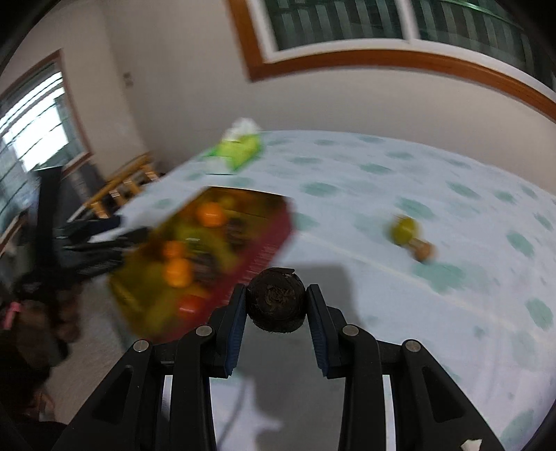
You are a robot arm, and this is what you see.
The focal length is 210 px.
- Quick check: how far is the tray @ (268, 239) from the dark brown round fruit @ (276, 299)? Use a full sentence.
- distance from the tray @ (268, 239) to the dark brown round fruit @ (276, 299) is roughly 13.3 centimeters
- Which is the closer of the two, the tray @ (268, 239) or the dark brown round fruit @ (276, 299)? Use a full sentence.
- Of the tray @ (268, 239) and the dark brown round fruit @ (276, 299), nearest the camera position is the dark brown round fruit.
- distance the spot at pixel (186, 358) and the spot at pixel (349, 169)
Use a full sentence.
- Measured point to point, the spot at pixel (186, 358) and the spot at pixel (349, 169) are 41.5 centimeters apart.
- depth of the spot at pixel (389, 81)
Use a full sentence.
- Relative to the camera, the spot at pixel (389, 81) sits at a depth of 51.5 centimeters.
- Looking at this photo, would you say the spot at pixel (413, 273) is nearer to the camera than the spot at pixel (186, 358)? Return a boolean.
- false
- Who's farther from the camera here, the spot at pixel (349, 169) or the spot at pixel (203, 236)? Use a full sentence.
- Measured from the camera, the farther of the spot at pixel (349, 169) and the spot at pixel (203, 236) is the spot at pixel (349, 169).
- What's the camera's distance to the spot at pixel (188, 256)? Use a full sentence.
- The distance from the camera to the spot at pixel (188, 256) is 27.6 centimeters.
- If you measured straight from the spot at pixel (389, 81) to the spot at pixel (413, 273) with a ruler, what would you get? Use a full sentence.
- A string stretched from the spot at pixel (389, 81) to the spot at pixel (413, 273) would measure 69.7 centimeters.
